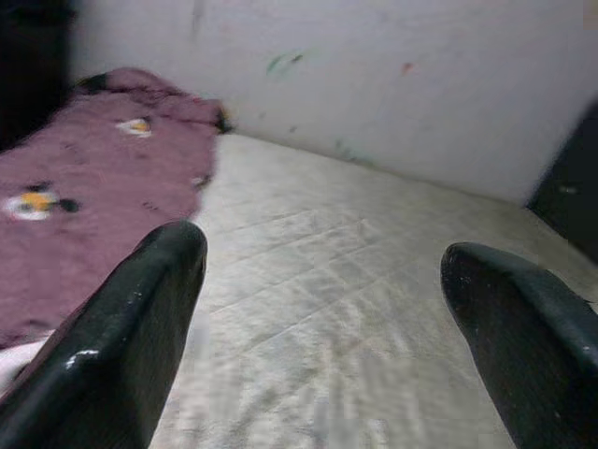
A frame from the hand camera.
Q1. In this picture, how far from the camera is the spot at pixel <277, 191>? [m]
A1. Approximately 1.109 m.

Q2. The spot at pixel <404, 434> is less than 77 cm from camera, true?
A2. yes

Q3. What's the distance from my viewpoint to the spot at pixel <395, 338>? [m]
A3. That's 0.711 m.

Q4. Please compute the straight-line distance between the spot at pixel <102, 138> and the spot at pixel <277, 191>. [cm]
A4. I'd say 49.0 cm.

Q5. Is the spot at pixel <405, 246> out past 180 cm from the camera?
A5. no

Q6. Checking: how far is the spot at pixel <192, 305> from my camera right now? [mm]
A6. Its depth is about 95 mm.

